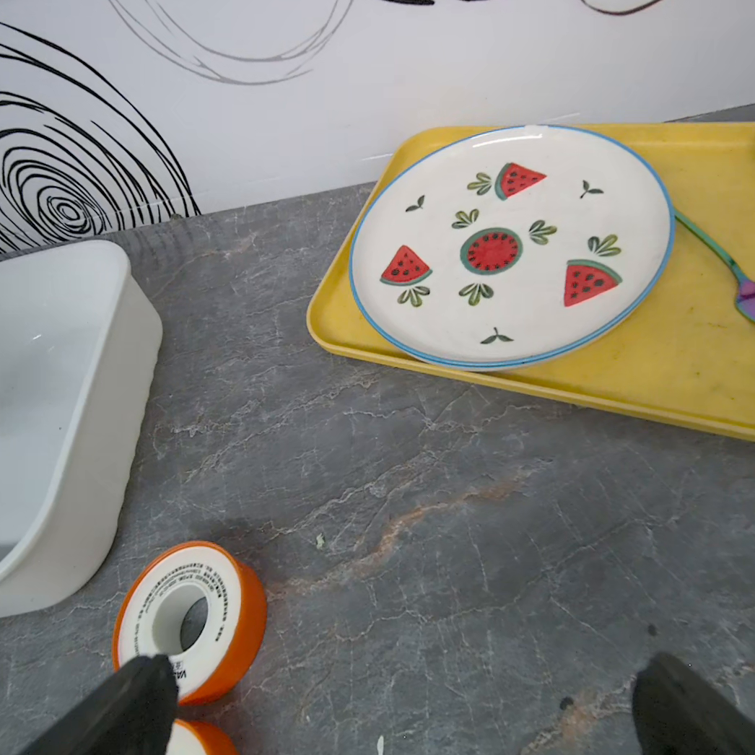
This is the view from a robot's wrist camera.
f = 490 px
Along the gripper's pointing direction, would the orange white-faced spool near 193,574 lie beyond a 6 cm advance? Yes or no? Yes.
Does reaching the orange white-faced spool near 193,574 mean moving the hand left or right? Left.
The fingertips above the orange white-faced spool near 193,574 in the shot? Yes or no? No.
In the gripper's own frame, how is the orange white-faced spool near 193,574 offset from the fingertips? Left 11.0 cm, then down 9.9 cm, then forward 12.4 cm.
